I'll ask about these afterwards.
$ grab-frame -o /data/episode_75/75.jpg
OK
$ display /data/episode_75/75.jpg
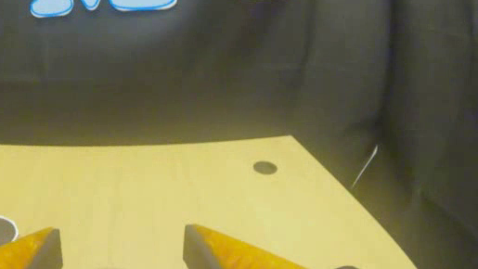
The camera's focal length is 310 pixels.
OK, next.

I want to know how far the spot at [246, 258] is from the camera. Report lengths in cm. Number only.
12.5

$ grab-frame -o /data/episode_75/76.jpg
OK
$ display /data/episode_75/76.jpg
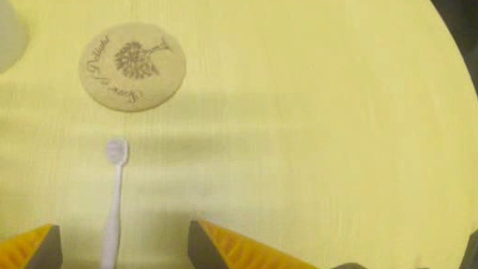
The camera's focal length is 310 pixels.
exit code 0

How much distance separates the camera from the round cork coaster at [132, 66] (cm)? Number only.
22.4

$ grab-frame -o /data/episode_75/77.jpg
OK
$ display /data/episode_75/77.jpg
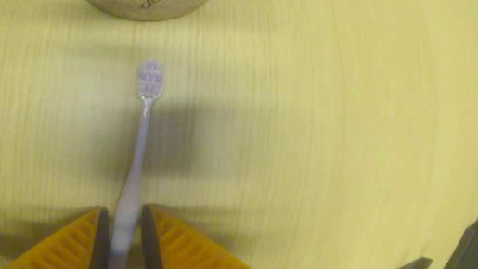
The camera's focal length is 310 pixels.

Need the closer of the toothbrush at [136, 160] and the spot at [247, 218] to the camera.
toothbrush at [136, 160]

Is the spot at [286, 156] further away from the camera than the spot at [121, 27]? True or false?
True

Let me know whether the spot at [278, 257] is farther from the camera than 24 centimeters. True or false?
False

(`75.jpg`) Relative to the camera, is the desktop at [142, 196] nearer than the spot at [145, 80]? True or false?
True

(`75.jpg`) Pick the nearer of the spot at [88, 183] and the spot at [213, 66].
spot at [88, 183]

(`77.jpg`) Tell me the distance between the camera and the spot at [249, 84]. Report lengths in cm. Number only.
15.6

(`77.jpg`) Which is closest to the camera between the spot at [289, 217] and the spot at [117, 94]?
spot at [117, 94]

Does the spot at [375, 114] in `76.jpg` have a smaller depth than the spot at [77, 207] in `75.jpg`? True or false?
True

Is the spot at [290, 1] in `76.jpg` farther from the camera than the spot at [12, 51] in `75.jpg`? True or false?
False

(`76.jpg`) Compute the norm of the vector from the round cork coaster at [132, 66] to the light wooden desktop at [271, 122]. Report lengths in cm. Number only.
12.5

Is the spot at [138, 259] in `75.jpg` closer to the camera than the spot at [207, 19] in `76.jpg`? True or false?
False

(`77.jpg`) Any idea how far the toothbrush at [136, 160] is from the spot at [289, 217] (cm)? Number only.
9.6

